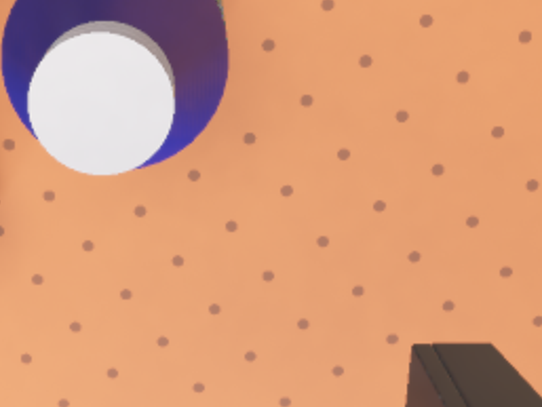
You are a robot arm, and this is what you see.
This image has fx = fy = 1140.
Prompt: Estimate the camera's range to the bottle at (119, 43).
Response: 8.9 in.

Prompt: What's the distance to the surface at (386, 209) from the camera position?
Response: 15.3 in.

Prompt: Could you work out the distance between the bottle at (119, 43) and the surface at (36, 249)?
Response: 6.8 in.

